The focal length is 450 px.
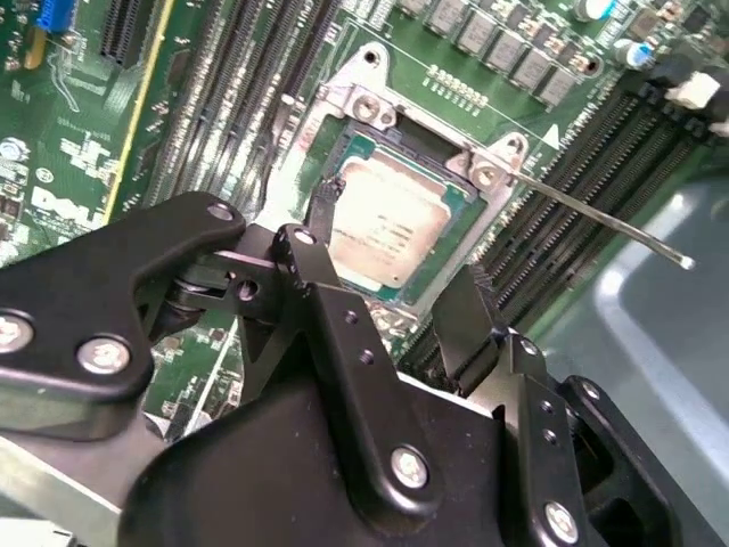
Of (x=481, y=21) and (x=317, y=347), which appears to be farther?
(x=481, y=21)

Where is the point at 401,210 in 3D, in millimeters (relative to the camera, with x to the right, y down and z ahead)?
(13, -21, 157)

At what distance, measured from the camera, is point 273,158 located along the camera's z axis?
0.153 metres

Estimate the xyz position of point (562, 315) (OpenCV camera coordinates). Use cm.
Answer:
(8.4, 1.9, 18.9)

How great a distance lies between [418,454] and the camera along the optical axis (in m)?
0.066

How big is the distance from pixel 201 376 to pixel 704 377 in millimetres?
191

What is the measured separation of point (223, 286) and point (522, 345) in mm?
79

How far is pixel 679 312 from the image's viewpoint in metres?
0.149

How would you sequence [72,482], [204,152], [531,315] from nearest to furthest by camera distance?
[72,482]
[204,152]
[531,315]

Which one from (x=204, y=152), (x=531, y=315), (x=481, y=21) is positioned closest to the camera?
(x=481, y=21)

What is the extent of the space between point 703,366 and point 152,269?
0.503 feet

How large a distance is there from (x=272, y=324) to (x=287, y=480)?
54mm

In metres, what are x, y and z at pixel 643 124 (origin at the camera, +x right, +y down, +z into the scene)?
(0.093, -0.048, 0.148)

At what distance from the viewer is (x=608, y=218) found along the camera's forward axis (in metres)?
0.110

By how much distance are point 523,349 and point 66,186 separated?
0.529 ft

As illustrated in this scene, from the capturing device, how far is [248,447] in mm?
62

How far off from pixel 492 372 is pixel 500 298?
7.4cm

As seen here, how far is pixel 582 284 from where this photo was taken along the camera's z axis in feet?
0.598

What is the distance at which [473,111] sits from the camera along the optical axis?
0.483 feet

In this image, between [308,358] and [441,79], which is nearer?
[308,358]

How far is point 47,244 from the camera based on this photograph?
0.170 meters

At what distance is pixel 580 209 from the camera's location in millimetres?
119

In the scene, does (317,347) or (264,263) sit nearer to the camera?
(317,347)
